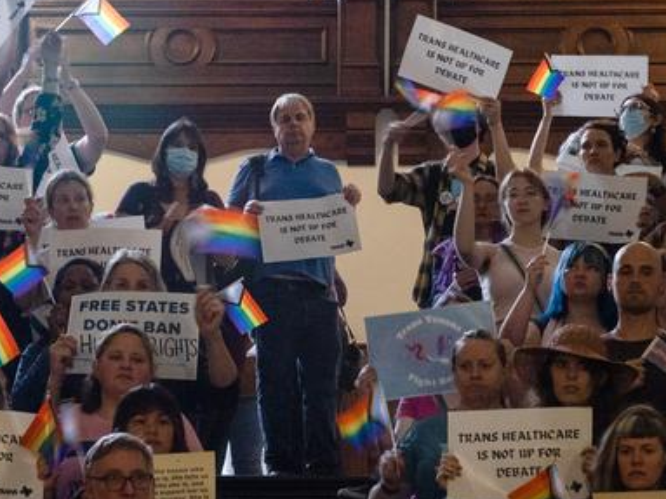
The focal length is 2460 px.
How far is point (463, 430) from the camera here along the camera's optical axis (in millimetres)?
7047

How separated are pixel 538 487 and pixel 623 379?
0.56 metres

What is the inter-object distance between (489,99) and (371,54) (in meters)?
3.11

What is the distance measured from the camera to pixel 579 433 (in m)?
7.05

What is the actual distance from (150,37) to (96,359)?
5.90 metres

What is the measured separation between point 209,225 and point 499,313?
1.12 metres

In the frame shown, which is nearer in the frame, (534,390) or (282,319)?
(534,390)

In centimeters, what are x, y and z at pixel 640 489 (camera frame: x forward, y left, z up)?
(667, -83, -65)

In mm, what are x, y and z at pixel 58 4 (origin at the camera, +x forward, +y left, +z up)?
(13294, 1485, 1325)

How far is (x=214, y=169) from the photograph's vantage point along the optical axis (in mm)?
13130

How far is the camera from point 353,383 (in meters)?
9.76

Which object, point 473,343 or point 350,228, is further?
point 350,228

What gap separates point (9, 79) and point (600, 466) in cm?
571

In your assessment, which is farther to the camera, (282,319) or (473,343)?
(282,319)

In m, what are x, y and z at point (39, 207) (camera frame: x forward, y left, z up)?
(9.05, 1.08, 0.15)

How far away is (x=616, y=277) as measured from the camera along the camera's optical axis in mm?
7671

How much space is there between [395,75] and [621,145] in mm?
3670

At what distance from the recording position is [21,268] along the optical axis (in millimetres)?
9000

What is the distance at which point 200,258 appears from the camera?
8.96m

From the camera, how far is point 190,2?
43.6 ft

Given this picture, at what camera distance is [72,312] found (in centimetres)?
805
